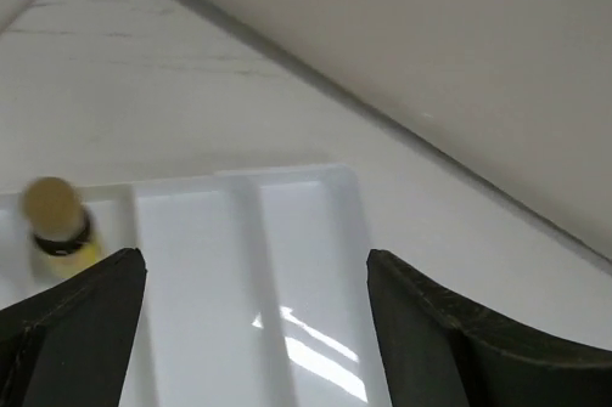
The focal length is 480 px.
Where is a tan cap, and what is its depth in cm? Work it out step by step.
Pixel: (52, 207)
Edge pixels: (52, 177), (52, 239)
Size in pixels = 239 - 177 = 62 px
Actual size: about 3.4 cm
Distance = focal length * actual size / size in pixels = 480 * 3.4 / 62 = 26.3 cm
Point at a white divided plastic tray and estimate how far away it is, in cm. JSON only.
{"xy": [254, 388], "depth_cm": 39.0}
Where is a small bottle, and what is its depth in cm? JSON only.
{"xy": [66, 239], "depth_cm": 27.4}
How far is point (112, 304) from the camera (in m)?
0.122
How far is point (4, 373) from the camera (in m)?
0.074
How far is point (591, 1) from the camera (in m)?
0.334
